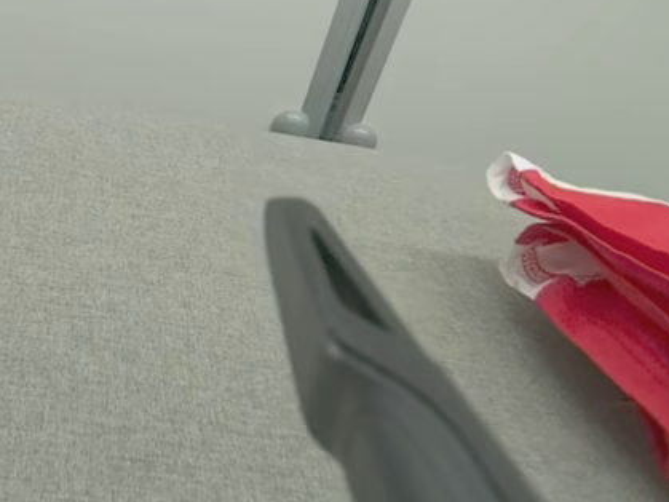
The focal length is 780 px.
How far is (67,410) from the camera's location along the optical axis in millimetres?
236

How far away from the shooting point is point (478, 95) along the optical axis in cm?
87.5

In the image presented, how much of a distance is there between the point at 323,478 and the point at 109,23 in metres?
0.602

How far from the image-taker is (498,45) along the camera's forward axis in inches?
33.28

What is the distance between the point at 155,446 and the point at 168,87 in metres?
0.605

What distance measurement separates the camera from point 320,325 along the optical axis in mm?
87

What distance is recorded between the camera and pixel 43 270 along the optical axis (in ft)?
0.929

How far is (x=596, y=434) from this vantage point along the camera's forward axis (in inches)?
12.43

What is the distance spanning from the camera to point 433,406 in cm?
7.9

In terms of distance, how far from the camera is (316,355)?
8.7cm

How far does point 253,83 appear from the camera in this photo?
0.809 m

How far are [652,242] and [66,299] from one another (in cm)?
22.2

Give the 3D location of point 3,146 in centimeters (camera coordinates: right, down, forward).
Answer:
(-15.7, -4.9, 35.4)

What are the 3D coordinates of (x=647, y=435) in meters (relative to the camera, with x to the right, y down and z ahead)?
(0.110, 0.065, 0.325)

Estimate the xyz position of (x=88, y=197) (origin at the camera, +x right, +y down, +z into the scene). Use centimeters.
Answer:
(-10.7, -2.3, 33.6)

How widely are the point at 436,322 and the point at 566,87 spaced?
2.037ft
